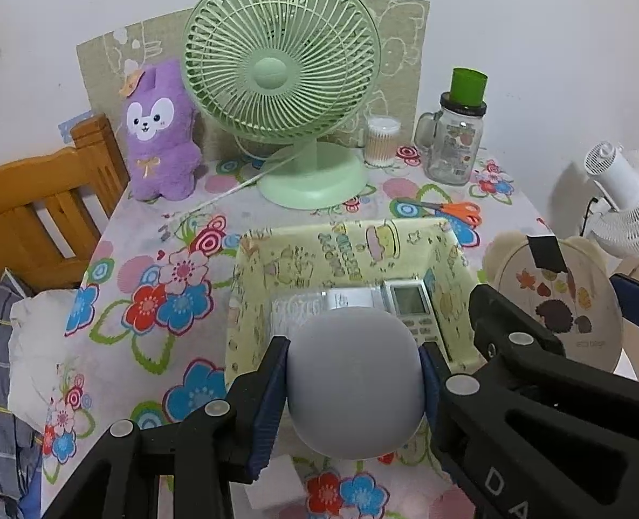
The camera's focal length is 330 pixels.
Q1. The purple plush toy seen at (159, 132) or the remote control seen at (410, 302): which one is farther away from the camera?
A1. the purple plush toy

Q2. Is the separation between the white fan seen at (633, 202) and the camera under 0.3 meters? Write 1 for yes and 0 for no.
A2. 0

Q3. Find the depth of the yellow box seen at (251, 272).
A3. about 29.1 centimeters

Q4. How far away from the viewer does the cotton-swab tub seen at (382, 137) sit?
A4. about 49.4 centimeters

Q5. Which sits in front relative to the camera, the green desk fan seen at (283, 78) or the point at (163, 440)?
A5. the point at (163, 440)

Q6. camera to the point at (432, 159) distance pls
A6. about 48.0 centimeters

